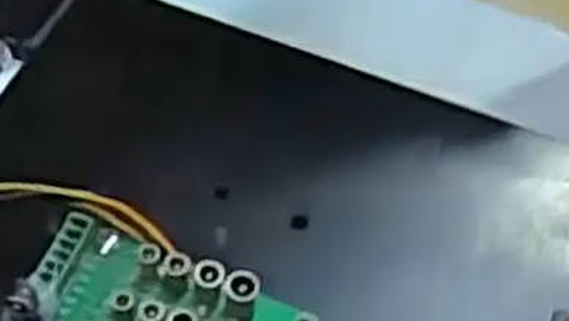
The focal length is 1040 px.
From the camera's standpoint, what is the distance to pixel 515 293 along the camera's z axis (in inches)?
14.68

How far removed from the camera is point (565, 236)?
363 mm

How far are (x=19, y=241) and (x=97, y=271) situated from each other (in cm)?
2.9

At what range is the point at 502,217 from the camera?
35.8 centimetres

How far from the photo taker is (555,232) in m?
0.362

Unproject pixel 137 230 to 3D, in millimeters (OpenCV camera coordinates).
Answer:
(-43, 20, 301)

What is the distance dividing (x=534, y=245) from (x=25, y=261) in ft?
0.572

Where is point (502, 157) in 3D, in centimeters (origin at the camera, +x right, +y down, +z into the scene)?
(7.3, -0.1, 34.6)

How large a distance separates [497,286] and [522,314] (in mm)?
16

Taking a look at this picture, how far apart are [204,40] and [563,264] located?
151 mm

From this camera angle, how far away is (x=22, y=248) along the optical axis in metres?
0.310

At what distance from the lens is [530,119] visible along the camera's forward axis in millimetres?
445

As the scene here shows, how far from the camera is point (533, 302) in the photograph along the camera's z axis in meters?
0.375

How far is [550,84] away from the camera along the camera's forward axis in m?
0.431

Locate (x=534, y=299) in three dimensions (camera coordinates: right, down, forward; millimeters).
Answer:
(91, 51, 374)

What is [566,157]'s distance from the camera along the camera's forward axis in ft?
1.139
